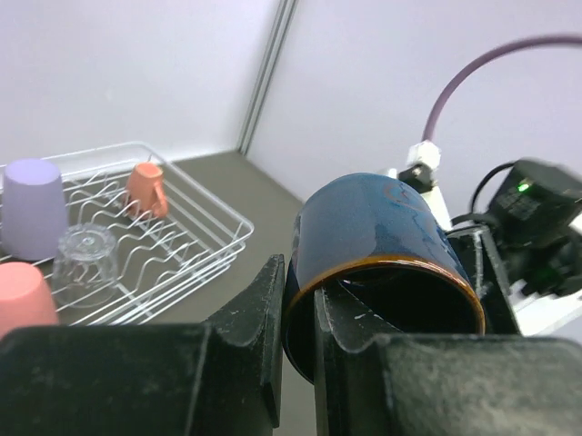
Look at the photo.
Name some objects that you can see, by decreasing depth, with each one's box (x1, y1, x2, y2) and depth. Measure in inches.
- small orange mug: [125, 162, 168, 218]; 23.9 in
- white wire dish rack: [45, 143, 254, 324]; 23.9 in
- purple cup: [1, 159, 68, 261]; 18.4 in
- clear glass cup: [52, 223, 118, 308]; 17.1 in
- pink cup: [0, 262, 58, 339]; 13.9 in

